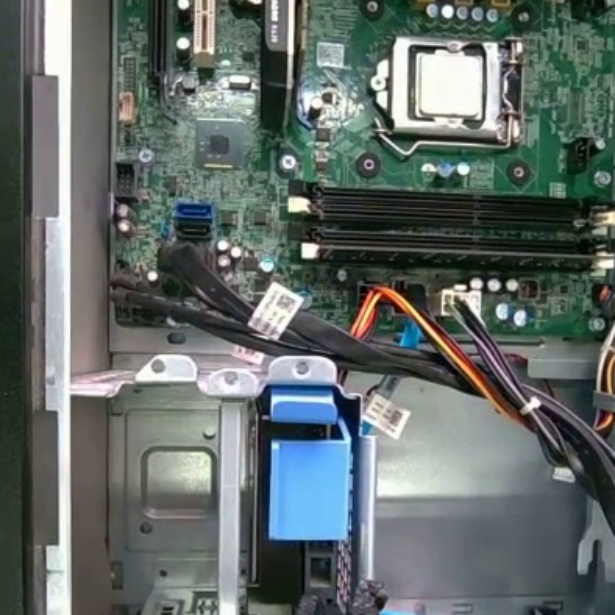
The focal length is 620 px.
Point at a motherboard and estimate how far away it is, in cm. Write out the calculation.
Location: (341, 147)
Opposite edges: (114, 169), (612, 169)
Size in pixels = 612 − 114 = 498 px
Actual size ≈ 24.4 cm
Distance = focal length × actual size ÷ size in pixels = 620 × 24.4 ÷ 498 = 30.4 cm
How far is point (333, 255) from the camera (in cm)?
28.6
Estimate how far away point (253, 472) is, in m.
0.164
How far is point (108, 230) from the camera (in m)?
0.283
